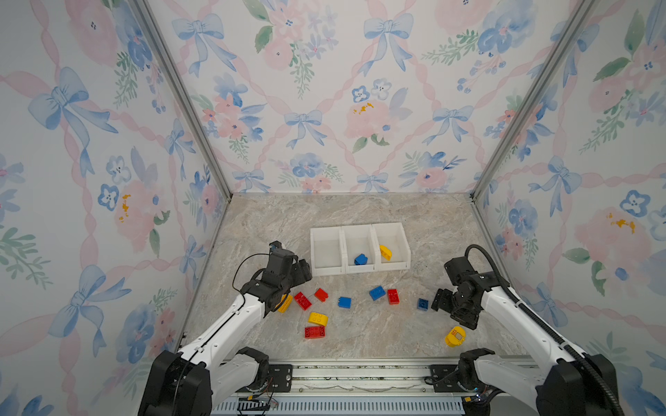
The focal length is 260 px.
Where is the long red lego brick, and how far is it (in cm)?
(303, 301), 88.6 cm
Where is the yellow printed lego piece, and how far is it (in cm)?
(457, 335), 80.6 cm
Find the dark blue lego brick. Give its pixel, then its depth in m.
(423, 304), 0.883 m
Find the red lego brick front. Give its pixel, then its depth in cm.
(309, 331), 83.2 cm
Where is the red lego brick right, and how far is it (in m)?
(392, 294), 0.912 m
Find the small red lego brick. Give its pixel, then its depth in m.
(319, 293), 0.921 m
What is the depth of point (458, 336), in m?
0.805
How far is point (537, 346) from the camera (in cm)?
45.8
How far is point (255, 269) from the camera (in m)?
0.983
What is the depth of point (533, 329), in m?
0.476
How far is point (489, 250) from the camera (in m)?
1.066
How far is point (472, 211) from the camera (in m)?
1.190
